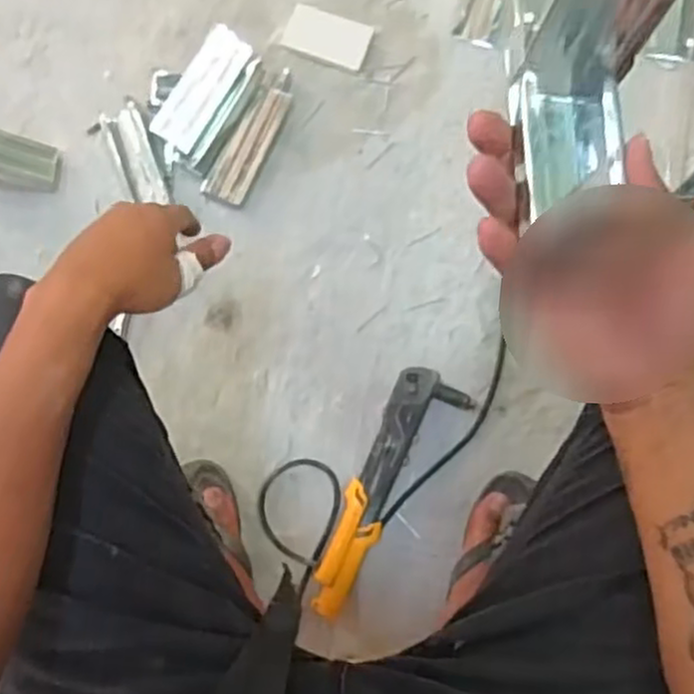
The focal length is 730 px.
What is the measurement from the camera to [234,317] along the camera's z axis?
31.72 inches

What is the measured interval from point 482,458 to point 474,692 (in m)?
0.36

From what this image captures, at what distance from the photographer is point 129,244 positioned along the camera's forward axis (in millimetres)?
457

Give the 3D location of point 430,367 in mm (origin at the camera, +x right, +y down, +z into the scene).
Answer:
(86, 26, 799)

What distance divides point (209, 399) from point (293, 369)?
9.9 cm

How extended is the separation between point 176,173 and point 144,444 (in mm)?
442

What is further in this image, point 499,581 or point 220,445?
point 220,445

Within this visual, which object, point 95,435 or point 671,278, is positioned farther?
point 95,435

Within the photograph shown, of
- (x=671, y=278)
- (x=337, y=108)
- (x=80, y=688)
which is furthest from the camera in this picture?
(x=337, y=108)

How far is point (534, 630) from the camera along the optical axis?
433 mm

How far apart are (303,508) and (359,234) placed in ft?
1.02

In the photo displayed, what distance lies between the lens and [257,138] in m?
0.83

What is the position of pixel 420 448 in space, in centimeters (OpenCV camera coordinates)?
(7.5, 11.3, 78.5)

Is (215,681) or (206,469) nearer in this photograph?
(215,681)

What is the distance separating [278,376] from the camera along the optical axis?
31.77 inches

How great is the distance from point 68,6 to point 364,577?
2.379ft

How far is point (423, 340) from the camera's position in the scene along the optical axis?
0.81 metres

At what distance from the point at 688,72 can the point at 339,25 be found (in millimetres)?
374

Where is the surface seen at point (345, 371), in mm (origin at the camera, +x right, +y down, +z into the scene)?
(-7, 31, 809)

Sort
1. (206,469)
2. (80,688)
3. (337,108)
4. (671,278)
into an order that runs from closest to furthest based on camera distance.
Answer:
(671,278), (80,688), (206,469), (337,108)

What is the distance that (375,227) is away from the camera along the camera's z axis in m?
0.83

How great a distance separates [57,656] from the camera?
435 mm

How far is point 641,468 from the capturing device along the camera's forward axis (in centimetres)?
38.4
